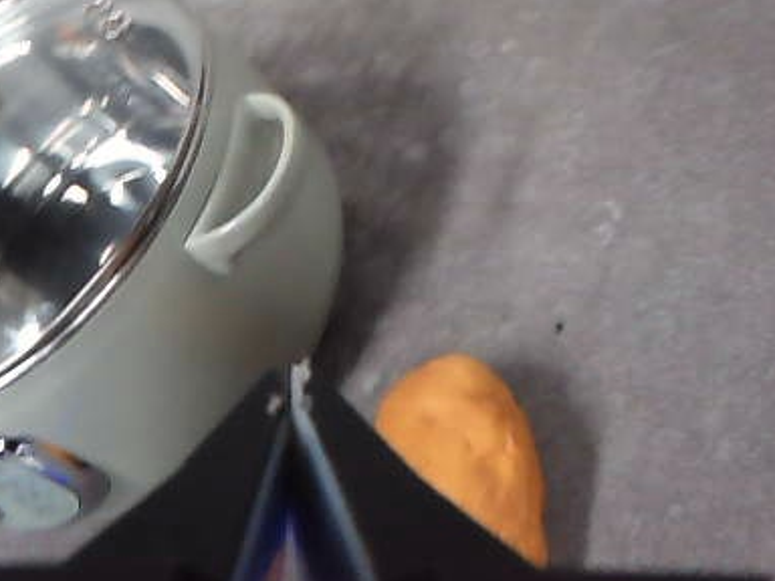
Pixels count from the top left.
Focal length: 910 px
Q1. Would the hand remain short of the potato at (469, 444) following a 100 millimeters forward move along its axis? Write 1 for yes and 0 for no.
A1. 1

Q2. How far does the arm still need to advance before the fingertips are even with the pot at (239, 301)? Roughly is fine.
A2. Around 21 centimeters

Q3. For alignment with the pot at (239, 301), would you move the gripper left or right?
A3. Left

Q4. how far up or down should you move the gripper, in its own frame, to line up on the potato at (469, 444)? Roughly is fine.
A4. Down 12 centimeters

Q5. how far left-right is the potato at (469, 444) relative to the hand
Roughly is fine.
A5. Right 6 centimeters

